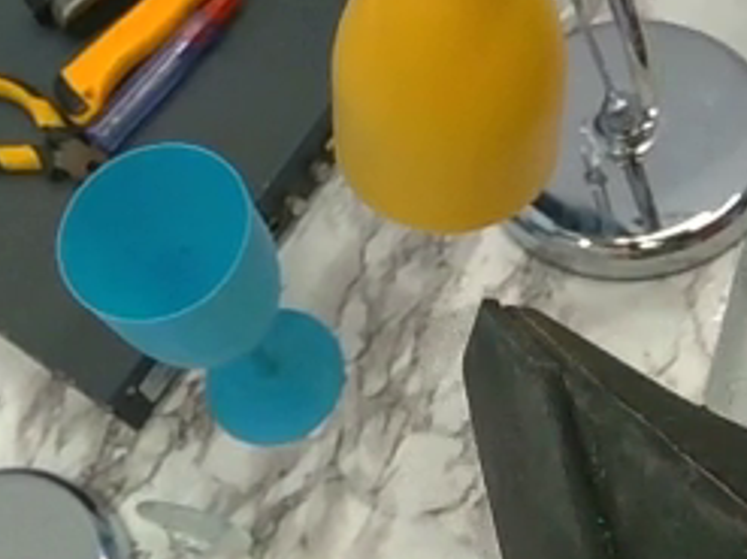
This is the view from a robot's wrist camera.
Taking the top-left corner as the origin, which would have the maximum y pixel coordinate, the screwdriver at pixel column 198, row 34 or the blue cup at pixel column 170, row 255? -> the blue cup
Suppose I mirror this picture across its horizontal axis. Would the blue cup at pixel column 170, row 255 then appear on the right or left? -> left
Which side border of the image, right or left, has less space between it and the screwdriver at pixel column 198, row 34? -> left
